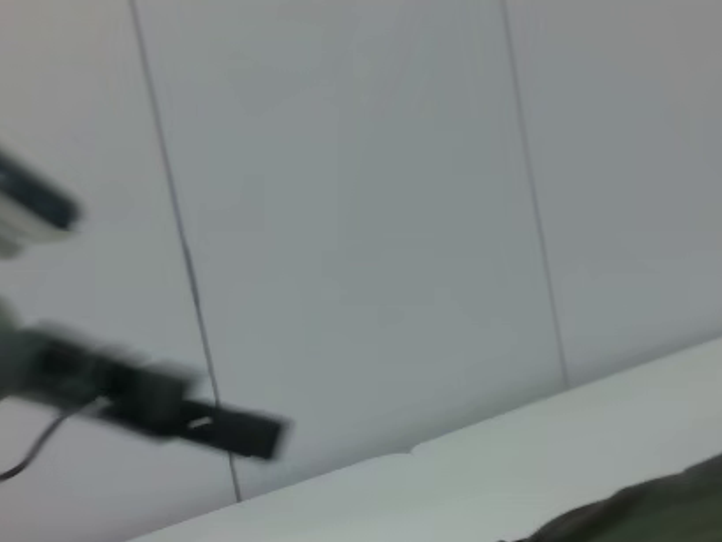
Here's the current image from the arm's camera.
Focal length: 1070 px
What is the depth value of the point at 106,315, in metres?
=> Approximately 0.893 m.
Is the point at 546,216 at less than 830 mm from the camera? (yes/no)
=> no
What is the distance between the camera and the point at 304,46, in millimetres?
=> The camera is 983 mm from the point at 304,46.
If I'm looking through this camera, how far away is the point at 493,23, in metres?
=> 1.085 m, roughly.
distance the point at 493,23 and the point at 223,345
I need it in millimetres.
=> Around 426 mm, point to point.
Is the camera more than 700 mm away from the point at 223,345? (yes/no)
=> yes
